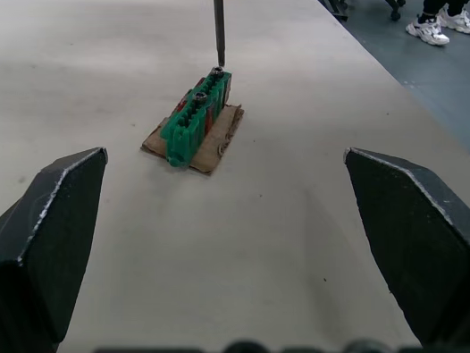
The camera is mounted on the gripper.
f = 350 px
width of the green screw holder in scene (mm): 15
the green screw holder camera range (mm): 120
